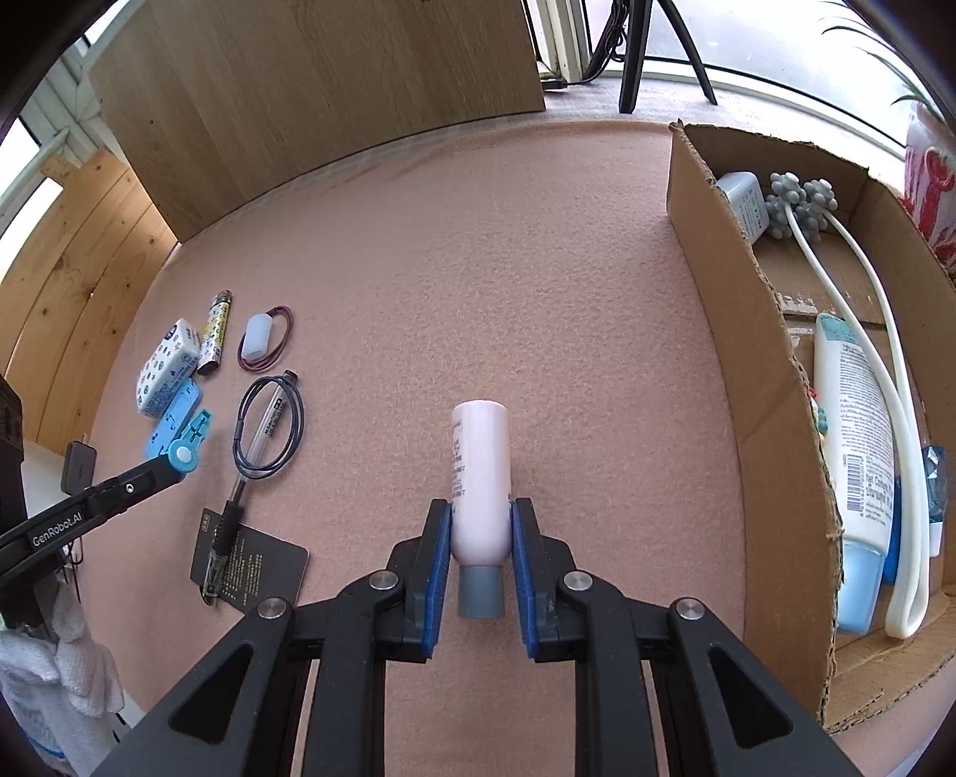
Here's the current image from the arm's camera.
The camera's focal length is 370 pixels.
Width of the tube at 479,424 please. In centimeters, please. around 1.8 cm
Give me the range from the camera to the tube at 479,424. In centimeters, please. around 12.0 cm
